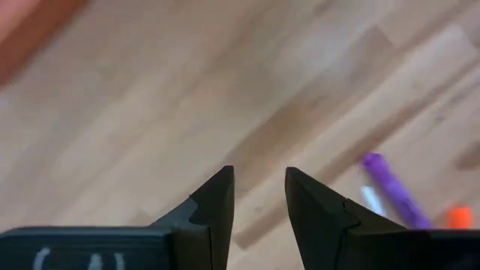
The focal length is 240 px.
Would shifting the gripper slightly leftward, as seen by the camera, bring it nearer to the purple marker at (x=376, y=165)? no
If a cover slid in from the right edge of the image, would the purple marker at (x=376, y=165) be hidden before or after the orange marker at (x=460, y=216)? after
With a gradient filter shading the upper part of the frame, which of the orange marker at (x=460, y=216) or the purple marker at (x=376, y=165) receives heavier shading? the purple marker
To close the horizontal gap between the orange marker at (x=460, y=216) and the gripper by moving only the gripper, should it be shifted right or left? right
